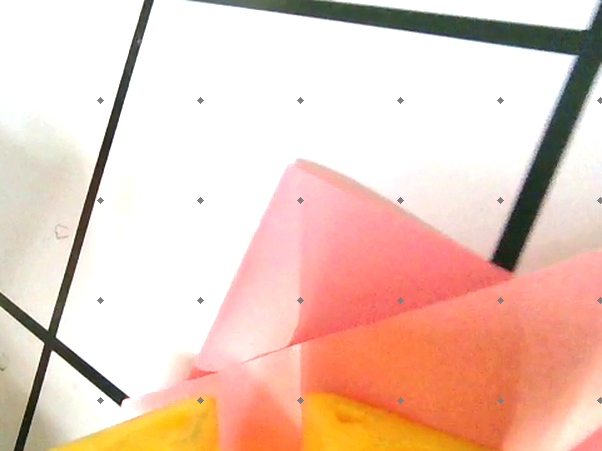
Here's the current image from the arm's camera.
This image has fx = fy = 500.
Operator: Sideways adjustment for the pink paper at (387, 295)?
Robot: 0.022 metres right.
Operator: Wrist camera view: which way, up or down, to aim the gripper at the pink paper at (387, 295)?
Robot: Camera frame says up.
